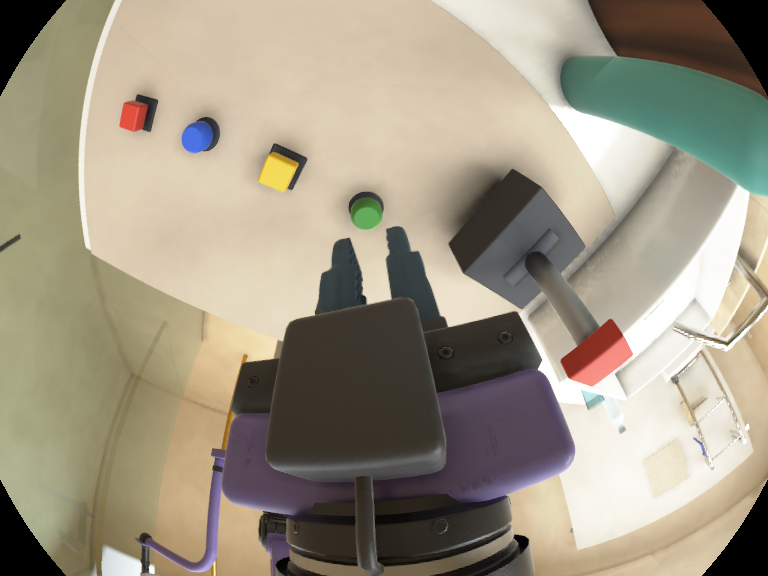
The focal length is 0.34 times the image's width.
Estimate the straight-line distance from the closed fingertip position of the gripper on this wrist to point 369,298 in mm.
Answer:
137

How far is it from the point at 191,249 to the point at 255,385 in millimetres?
236

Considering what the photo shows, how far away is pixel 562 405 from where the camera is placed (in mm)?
2377

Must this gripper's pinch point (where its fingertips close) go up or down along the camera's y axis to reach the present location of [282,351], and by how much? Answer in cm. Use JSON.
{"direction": "down", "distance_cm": 3.6}

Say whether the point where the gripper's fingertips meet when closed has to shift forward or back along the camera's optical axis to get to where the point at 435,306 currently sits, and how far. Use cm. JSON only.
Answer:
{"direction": "back", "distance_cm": 6.2}

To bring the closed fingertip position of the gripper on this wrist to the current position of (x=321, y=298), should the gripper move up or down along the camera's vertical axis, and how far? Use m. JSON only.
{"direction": "down", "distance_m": 0.027}

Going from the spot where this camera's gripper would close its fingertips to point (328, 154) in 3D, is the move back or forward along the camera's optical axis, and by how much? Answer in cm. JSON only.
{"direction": "forward", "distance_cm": 2.6}

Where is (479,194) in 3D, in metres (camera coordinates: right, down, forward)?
(0.087, -0.085, 0.214)

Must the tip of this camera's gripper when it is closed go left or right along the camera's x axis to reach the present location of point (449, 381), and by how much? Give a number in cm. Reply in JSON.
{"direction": "right", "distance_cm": 2.3}

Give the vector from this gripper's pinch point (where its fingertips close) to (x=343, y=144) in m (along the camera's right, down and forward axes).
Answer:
(-0.025, -0.090, 0.022)

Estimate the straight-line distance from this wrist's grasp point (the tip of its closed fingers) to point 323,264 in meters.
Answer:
0.111

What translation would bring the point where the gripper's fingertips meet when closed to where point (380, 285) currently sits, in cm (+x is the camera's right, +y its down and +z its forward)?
(0.3, 1.9, 12.1)

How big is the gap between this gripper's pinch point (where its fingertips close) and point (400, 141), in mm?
98

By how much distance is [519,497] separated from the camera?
2.283 metres

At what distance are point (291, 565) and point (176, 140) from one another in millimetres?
279

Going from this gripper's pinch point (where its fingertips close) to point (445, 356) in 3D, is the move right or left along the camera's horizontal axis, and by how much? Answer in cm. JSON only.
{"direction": "right", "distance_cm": 2.3}

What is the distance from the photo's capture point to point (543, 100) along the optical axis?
5.98 inches

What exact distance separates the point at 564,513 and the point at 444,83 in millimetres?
3823

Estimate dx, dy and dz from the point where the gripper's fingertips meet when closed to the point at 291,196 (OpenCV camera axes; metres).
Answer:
(-0.073, -0.056, 0.046)

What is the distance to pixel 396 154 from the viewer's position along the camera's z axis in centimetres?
18.8
